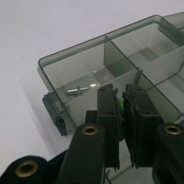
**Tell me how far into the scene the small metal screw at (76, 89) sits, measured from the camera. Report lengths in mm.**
183 millimetres

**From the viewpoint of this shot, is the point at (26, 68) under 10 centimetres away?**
No

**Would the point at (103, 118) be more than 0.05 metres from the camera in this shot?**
Yes

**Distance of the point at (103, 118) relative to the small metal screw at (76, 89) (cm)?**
10.9 centimetres

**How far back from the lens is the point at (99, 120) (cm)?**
7.6 centimetres

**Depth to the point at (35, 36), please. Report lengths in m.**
0.233 metres

